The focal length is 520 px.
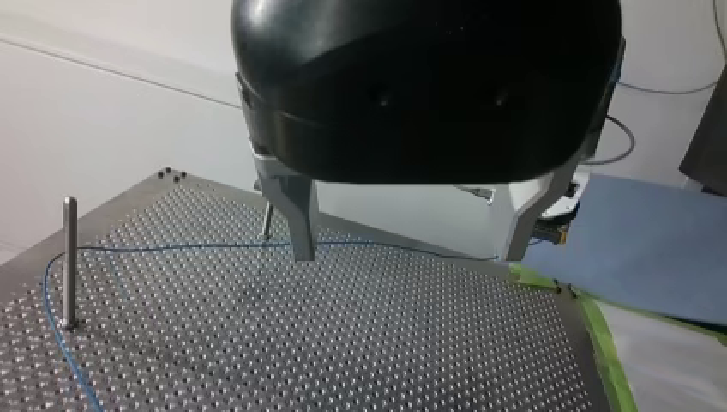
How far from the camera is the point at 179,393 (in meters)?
0.536

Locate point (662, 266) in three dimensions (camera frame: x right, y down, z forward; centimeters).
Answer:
(62.3, 9.5, 111.1)

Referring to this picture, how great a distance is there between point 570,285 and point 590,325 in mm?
126

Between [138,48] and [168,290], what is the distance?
4.110ft

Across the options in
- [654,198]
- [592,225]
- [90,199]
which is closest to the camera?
[592,225]

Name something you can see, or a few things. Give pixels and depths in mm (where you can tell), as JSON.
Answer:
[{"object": "thin blue cable", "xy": [172, 246]}, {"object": "upright post", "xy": [69, 261], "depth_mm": 542}]

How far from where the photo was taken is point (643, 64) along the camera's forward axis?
1446mm

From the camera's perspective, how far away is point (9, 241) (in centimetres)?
172.5

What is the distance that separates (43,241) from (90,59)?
93.8 cm

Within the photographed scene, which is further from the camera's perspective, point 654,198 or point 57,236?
point 654,198

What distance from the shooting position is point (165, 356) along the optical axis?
57.5 centimetres

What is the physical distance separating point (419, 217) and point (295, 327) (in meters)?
0.842

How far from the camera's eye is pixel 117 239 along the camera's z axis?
755 mm

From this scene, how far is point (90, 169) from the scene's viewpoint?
5.136 feet

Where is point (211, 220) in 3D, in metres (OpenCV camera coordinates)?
(-0.264, -0.003, 0.874)

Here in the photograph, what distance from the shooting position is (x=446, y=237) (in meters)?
1.482

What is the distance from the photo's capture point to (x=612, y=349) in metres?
0.831

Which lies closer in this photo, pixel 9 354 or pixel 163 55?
pixel 9 354
